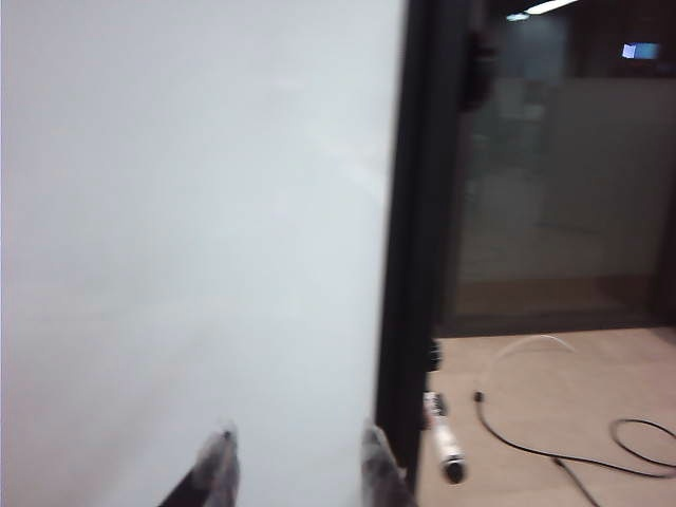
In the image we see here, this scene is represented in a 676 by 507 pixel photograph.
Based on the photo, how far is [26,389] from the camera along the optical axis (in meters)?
0.344

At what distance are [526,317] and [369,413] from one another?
2.116 m

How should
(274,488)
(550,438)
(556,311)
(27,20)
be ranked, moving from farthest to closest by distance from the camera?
(556,311) → (550,438) → (274,488) → (27,20)

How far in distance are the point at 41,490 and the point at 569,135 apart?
2.187 metres

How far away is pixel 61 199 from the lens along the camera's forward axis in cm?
30.7

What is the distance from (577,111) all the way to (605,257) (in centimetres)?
70.1

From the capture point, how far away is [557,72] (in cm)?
197.2

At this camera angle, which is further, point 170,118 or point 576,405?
point 576,405

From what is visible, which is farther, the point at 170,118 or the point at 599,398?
the point at 599,398

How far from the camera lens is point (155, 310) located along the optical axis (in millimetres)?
334

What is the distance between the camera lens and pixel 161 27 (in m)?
0.284

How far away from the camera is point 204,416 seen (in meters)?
0.363

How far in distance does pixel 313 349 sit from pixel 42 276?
0.189m

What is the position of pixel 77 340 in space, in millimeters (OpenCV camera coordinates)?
(-186, 62, 336)

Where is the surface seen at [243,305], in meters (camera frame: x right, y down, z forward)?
(-0.071, 0.038, 0.339)

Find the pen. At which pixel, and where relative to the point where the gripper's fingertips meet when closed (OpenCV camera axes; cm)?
[444, 442], offset (8.0, 9.9, 24.8)

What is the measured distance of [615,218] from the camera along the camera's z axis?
2.210 meters

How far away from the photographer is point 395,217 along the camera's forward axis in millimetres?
325

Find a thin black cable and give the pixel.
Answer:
(550, 454)
